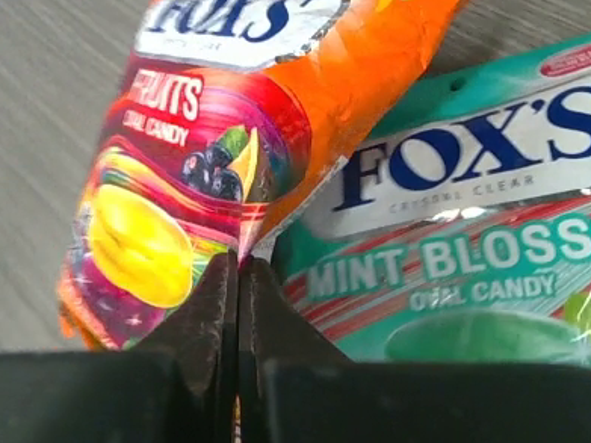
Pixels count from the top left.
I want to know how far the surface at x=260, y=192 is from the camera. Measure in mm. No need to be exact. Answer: 134
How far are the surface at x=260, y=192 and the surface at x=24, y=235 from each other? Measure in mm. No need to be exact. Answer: 170
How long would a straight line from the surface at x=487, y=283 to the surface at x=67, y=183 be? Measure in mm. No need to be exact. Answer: 182
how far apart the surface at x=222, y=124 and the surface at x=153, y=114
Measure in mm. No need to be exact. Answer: 31
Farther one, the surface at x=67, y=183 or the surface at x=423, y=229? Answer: surface at x=67, y=183
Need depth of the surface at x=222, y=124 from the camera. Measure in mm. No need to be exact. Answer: 141
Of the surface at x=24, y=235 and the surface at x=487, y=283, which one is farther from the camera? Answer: surface at x=24, y=235
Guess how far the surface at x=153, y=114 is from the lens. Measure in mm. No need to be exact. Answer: 162
